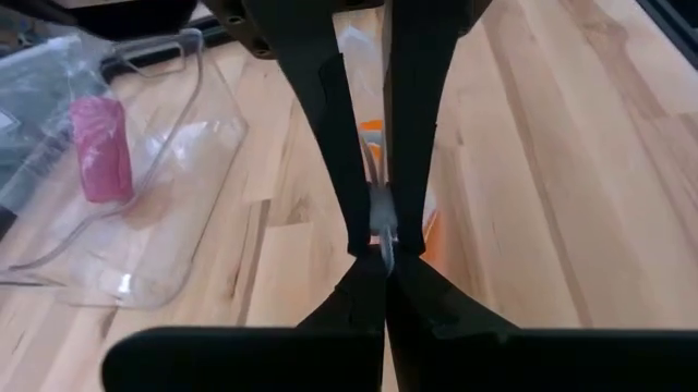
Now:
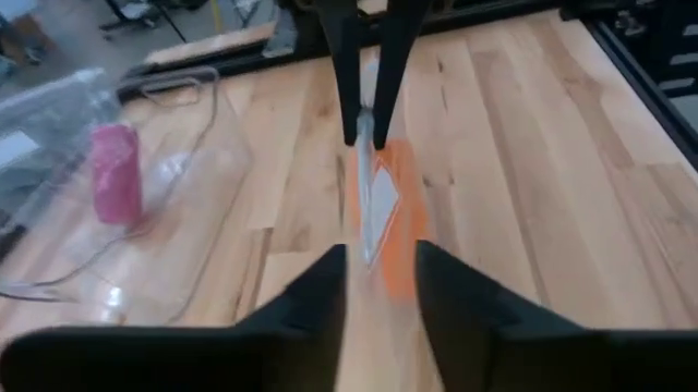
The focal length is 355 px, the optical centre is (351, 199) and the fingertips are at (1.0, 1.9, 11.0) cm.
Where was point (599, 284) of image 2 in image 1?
[624, 243]
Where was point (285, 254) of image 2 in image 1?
[284, 226]
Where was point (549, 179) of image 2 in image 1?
[568, 134]
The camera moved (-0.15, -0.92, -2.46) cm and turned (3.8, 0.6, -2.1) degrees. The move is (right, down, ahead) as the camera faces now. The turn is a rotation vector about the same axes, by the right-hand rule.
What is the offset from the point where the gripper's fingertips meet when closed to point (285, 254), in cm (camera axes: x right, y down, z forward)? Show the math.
Match in image 1: (284, 226)
Lens distortion: small
With the camera's turn undone = (284, 226) rotated by (-3.8, -0.6, 2.1) degrees = (278, 247)
Parallax in x = 278 − 285 = -7 px, too small to triangulate
Estimated depth ≈ 33.8 cm
Right of the camera = (x − centre x) × depth / focal length = (285 − 351) × 33.8 / 355 = -6.3 cm
Down from the camera = (y − centre y) × depth / focal length = (254 − 199) × 33.8 / 355 = 5.2 cm
Offset = (right, down, depth) − fingertips = (-6.3, 5.2, 33.8) − (1.0, 1.9, 11.0) = (-7.3, 3.3, 22.8) cm
Is that point where the fingertips would close? no
